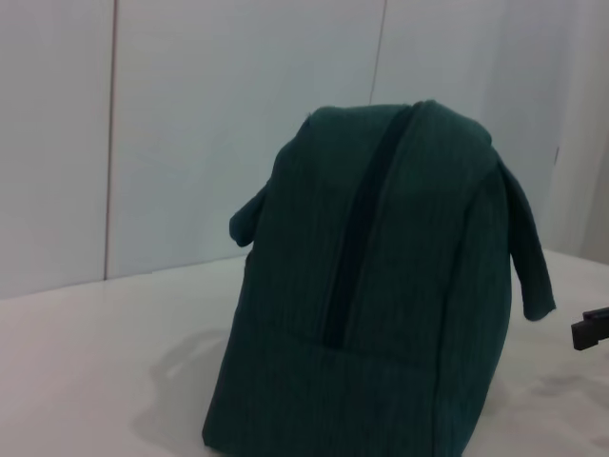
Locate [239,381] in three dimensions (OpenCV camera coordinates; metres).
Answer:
(-0.032, 0.081, 0.315)

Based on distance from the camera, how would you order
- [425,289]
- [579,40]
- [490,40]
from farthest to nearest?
1. [579,40]
2. [490,40]
3. [425,289]

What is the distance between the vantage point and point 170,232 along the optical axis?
22.88 inches

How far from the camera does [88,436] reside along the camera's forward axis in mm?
306

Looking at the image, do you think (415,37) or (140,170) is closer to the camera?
(140,170)

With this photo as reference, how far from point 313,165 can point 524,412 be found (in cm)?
22.6

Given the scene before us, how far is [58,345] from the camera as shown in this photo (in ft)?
1.30

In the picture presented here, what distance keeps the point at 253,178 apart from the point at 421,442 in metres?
0.39

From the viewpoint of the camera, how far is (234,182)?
0.62 metres

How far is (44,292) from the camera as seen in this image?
49.6cm

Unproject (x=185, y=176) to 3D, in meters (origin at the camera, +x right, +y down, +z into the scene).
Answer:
(-0.112, -0.054, 0.576)

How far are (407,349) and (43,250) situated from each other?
336 mm

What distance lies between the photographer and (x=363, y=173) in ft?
1.01

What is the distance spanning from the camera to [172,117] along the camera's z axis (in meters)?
0.55

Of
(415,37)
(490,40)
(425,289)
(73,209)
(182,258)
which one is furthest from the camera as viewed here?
(490,40)

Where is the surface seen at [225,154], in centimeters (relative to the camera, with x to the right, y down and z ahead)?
(-7.6, -8.0, 60.4)

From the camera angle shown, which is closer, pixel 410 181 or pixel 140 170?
pixel 410 181

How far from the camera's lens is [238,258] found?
25.19 inches

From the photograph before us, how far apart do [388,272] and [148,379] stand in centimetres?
17.2

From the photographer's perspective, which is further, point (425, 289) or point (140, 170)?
point (140, 170)

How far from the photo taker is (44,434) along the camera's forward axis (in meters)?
0.30

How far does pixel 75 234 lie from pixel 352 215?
30.5 centimetres

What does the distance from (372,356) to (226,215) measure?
354mm
